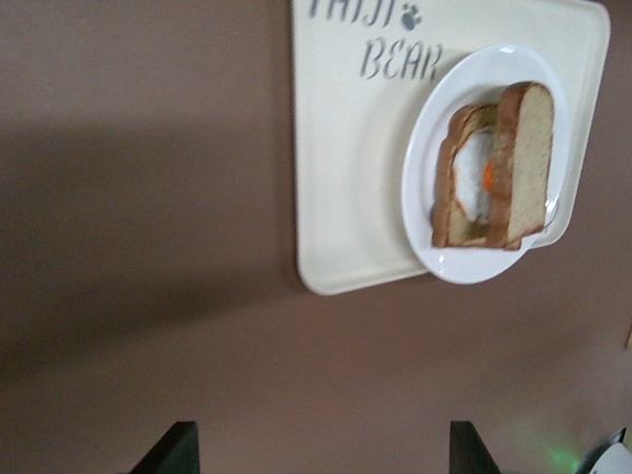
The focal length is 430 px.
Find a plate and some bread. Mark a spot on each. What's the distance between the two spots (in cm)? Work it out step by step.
Plate: at (479, 77), depth ≈ 39.5 cm
Bread: at (519, 121), depth ≈ 34.7 cm
Gap across the image ≈ 6.0 cm
Depth gap = 39.5 - 34.7 = 4.8 cm
Distance = √(gap across the image² + depth gap²) = √(6.0² + 4.8²) = 7.7 cm
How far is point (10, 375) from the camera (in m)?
0.279
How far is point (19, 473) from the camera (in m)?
0.302
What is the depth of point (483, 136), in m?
0.394
